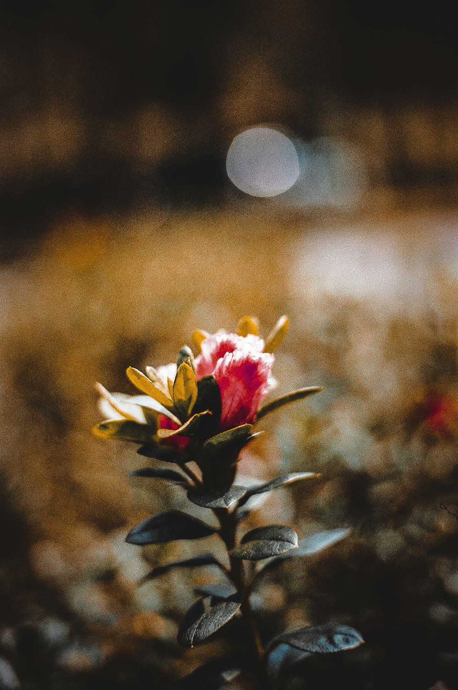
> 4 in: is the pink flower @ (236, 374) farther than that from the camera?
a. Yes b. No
a. Yes
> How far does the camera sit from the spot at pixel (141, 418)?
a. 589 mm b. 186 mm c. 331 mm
b. 186 mm
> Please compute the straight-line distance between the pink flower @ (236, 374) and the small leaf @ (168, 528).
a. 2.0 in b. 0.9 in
a. 2.0 in
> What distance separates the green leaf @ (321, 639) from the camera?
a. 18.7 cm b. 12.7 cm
a. 18.7 cm
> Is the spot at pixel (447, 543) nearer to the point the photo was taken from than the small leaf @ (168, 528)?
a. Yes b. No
b. No
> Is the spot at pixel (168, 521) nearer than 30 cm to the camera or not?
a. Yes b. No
a. Yes
